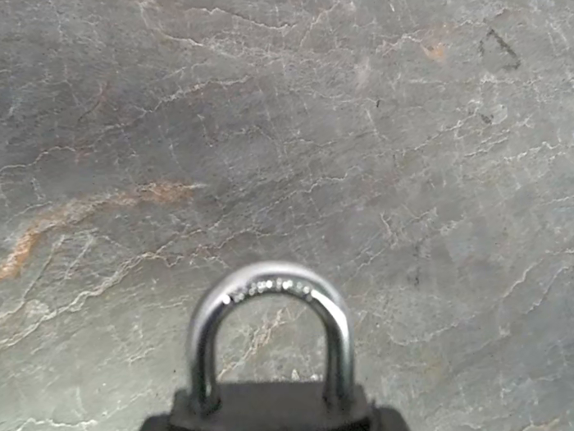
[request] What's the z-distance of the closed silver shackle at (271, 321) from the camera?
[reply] 12.8 inches
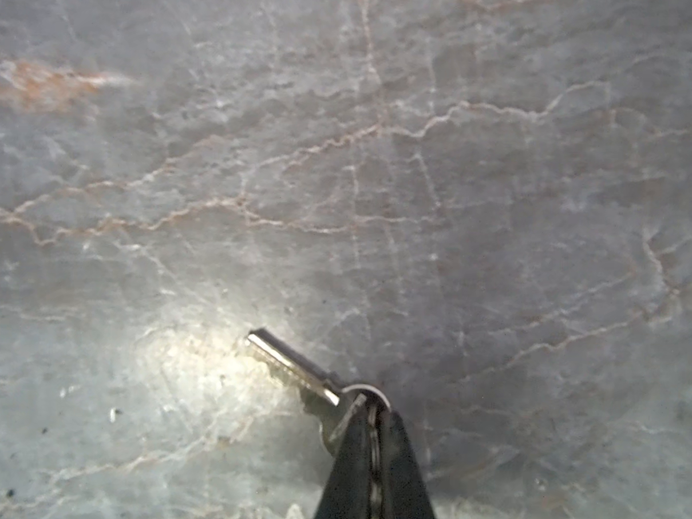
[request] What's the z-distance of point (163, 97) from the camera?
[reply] 3.6 inches
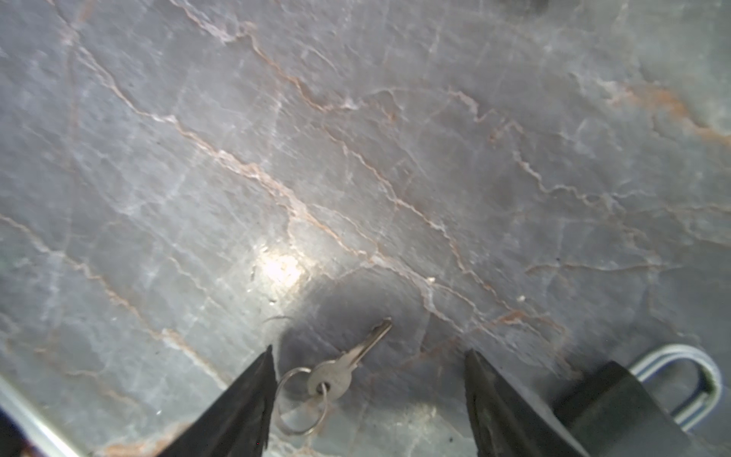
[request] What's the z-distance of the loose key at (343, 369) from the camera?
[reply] 4.0 inches
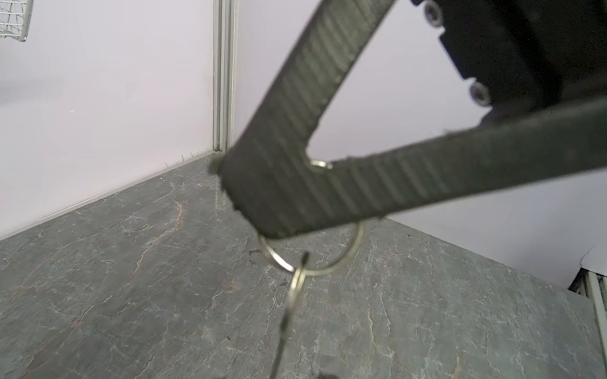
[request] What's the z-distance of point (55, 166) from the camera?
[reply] 20.6 inches
